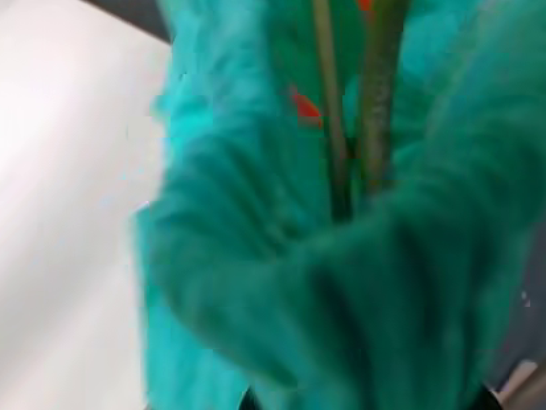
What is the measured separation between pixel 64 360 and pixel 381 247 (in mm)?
300

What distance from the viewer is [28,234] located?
0.375 m

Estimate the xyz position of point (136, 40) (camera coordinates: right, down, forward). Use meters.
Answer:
(-0.113, -0.137, 0.452)

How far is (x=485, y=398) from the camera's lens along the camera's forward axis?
2.88 inches

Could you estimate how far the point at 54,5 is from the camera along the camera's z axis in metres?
0.504

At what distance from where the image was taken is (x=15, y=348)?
1.097 feet

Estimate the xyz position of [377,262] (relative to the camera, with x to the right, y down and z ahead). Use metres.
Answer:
(0.015, 0.008, 0.074)

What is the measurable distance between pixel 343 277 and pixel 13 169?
39.7 centimetres

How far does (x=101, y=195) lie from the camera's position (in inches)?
14.85

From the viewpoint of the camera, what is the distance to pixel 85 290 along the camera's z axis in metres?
0.343

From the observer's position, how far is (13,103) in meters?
0.447

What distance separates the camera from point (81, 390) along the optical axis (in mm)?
310

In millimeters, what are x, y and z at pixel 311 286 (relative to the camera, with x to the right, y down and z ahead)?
(5, 11, 72)

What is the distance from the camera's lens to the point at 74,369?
318 millimetres
